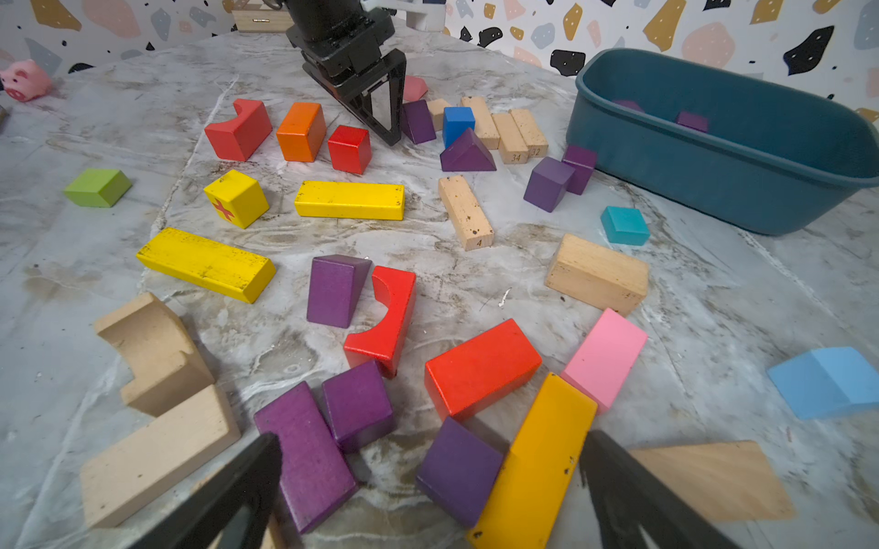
does the gripper's pointing line pass within 3cm of the purple brick located at column 459, row 470
(yes/no) Answer: No
What planar nudge makes the fingers point straight at the teal storage bin located at column 737, row 184 in cm? Answer: Right: 25.4cm; up: 3.4cm
What move in the plane normal to the approach direction makes the tool tip face the purple bar located at column 581, row 158 head-on in cm? Answer: Right: 13.6cm; up: 4.7cm
Along the tool's pointing axis, how far past the tip is the purple block located at column 318, row 485 in cm? Answer: 2.3cm
Calculate the end-effector-frame translation, excluding approach, that aligns the gripper with the purple block located at column 318, row 485. In cm, please. Answer: Left: 5.3cm; down: 5.7cm
What depth does the camera see the purple bar located at column 581, row 158 at in cm? Answer: 28.9cm
Tell me whether the jaws would still fall short of the teal storage bin located at column 737, row 184 once pushed 8.4cm along their axis. (yes/no) Answer: Yes
